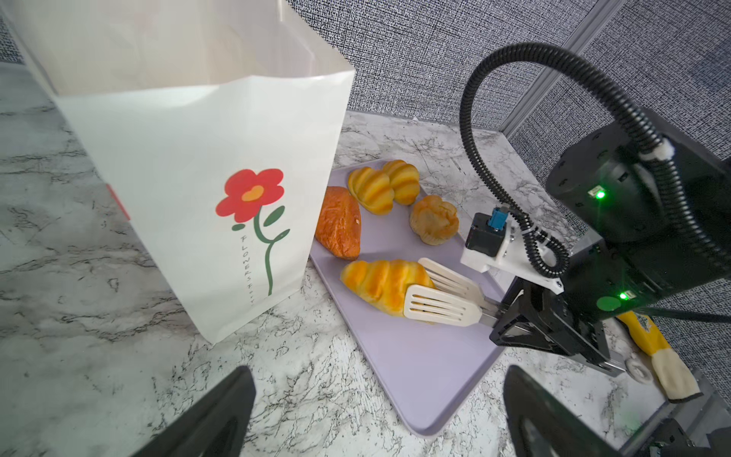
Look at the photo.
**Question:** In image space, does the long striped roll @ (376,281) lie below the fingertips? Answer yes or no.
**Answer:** No.

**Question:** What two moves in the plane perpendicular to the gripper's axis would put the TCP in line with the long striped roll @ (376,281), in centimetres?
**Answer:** Aligning the claw with the long striped roll @ (376,281) in the gripper's own frame takes 0.3 cm to the right and 9.7 cm down.

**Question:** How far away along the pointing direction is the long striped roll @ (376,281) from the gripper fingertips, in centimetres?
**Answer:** 18.9 cm or so.

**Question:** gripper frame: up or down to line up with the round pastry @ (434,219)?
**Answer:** For pointing at the round pastry @ (434,219), the required vertical shift in the end effector's frame is down.

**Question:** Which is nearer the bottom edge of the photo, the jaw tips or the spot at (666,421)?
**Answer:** The spot at (666,421) is nearer the bottom of the photo than the jaw tips.

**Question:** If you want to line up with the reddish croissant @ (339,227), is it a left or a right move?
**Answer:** The reddish croissant @ (339,227)? left.

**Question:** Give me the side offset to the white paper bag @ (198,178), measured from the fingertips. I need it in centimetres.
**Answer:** 7.6 cm to the left or so.

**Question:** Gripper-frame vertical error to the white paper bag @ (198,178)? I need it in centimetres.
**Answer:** The up/down move of the end effector in its own frame that lines it up with the white paper bag @ (198,178) is 5.8 cm up.

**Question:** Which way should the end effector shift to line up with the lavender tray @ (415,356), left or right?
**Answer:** It's right for the lavender tray @ (415,356).

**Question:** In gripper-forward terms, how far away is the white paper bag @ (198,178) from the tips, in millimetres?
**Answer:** 49 mm or so.

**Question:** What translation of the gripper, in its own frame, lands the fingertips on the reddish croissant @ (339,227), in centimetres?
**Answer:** Shift 4.8 cm to the left, 6.7 cm down and 26.4 cm forward.

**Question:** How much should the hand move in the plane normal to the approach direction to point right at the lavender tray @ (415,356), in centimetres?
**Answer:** The sideways and vertical offset from the gripper's axis to the lavender tray @ (415,356) is 5.5 cm to the right and 20.1 cm down.

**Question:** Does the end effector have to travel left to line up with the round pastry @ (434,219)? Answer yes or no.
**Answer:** No.

